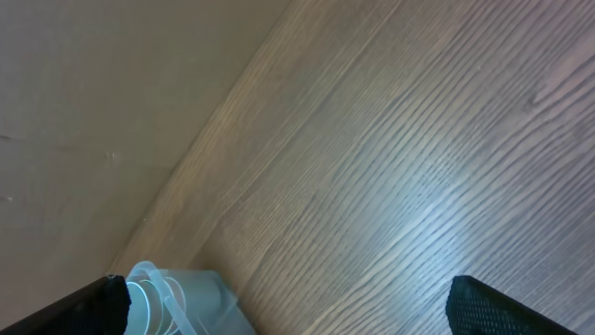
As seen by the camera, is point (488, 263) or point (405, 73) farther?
point (405, 73)

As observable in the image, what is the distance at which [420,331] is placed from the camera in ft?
1.252

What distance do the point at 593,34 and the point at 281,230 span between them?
0.418 meters

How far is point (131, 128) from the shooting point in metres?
0.517

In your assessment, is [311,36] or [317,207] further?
[311,36]

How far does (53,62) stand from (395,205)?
0.452 meters

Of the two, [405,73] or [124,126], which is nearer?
[405,73]

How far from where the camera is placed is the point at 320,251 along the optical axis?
0.457 meters

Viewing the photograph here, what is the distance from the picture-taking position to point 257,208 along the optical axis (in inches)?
20.54

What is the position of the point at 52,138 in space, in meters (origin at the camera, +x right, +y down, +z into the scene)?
(-0.339, -0.040, 0.447)

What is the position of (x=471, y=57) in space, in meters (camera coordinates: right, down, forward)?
(0.203, -0.129, 0.403)

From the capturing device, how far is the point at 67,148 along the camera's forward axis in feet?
1.544

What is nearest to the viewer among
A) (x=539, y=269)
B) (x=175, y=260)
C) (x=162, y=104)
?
(x=539, y=269)

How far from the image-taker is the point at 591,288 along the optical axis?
0.318m

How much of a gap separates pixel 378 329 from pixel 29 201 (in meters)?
0.528

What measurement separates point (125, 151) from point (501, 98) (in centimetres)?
53.3

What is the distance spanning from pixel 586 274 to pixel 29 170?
2.192 ft

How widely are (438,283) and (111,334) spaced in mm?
369

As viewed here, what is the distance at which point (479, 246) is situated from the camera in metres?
0.367

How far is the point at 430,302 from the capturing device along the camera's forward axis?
1.250 feet

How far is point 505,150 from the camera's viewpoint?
37.0cm

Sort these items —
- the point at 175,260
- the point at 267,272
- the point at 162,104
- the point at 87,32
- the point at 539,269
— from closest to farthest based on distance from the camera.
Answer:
1. the point at 539,269
2. the point at 87,32
3. the point at 267,272
4. the point at 162,104
5. the point at 175,260

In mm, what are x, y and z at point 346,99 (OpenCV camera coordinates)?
(68, -96, 475)
